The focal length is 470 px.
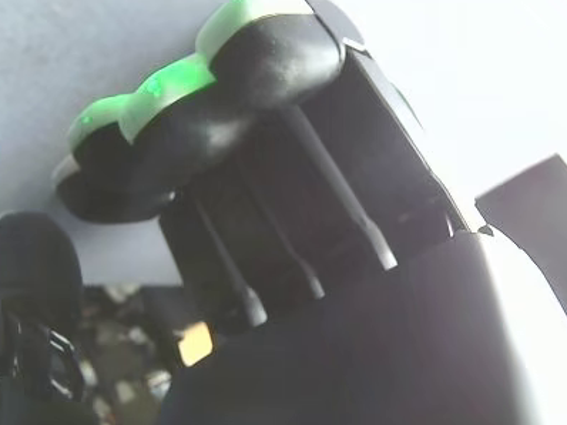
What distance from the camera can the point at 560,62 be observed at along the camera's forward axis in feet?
0.81

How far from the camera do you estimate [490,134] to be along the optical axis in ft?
0.82

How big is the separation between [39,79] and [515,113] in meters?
0.26

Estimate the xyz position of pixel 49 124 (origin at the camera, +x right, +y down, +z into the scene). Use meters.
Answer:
(-0.151, -0.056, 0.298)

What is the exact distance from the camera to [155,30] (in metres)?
0.28

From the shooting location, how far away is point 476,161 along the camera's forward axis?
249mm

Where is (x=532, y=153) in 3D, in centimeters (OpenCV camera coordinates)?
(12.5, -3.0, 24.5)

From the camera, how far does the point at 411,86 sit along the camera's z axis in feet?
0.86

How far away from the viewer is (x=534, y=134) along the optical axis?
0.24 m

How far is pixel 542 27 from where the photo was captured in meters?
0.25

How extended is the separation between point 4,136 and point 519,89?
295 mm

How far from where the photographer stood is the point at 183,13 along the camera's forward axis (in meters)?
0.28

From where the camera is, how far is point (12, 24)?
0.22m

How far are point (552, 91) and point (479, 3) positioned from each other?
0.06m

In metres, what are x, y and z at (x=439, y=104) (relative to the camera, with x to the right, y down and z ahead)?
(0.083, -0.057, 0.256)
